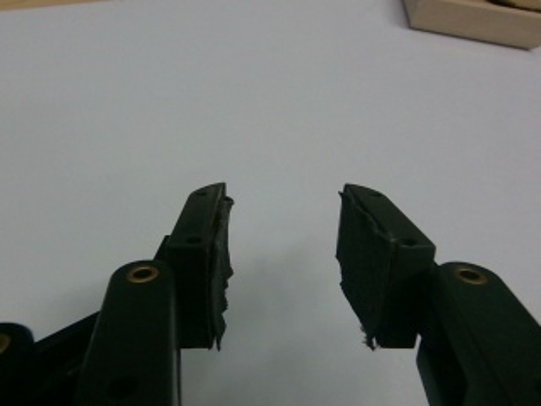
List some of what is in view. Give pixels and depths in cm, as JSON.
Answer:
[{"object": "box", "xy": [484, 19], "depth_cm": 33.6}]

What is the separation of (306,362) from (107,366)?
10.7 cm

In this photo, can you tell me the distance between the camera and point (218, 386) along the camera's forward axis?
13.3 cm

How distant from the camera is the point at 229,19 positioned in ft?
1.03

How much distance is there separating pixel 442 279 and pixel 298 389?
87 mm

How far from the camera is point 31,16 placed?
276 mm

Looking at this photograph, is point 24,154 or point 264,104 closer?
point 24,154

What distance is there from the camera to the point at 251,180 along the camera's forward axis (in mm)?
200

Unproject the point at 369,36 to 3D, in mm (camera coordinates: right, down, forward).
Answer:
(87, -147, 329)

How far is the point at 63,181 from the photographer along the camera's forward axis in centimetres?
18.0

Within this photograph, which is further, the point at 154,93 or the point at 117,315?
the point at 154,93

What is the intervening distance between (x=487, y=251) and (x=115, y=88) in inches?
9.32

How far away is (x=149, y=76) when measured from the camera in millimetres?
246

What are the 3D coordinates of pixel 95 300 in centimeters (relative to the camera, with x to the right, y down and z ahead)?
(-7.1, 4.0, 14.5)

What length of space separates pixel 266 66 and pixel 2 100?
6.89 inches

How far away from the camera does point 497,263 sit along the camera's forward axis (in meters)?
0.19

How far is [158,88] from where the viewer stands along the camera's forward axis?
0.24m

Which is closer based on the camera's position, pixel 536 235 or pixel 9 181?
pixel 9 181
